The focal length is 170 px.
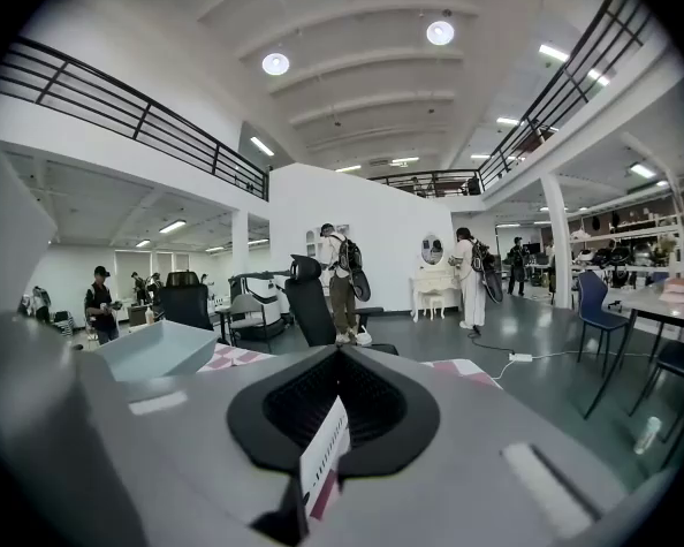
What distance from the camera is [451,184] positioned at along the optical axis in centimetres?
468.5

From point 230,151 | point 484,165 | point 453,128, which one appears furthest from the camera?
point 453,128

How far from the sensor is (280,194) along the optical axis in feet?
13.067

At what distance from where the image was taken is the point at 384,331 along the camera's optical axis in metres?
2.765

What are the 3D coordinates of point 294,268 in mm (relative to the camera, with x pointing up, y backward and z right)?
(27, -1048, -294)

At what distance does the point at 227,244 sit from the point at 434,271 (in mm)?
7221

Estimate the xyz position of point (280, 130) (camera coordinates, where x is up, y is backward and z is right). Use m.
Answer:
(4.788, -4.623, -2.072)

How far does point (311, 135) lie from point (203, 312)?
7.397 metres

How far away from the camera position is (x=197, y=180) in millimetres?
2187

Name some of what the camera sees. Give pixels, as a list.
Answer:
- small white paper slip [320, 453]

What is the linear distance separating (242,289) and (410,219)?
3.375m

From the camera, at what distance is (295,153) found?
5739mm

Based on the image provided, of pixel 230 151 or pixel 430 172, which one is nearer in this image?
pixel 230 151

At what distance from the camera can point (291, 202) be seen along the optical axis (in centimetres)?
388.8

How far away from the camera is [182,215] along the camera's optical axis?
3.319 meters

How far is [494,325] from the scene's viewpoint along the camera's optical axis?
2.170 meters

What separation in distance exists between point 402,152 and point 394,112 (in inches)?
99.22

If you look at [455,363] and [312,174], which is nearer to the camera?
[455,363]
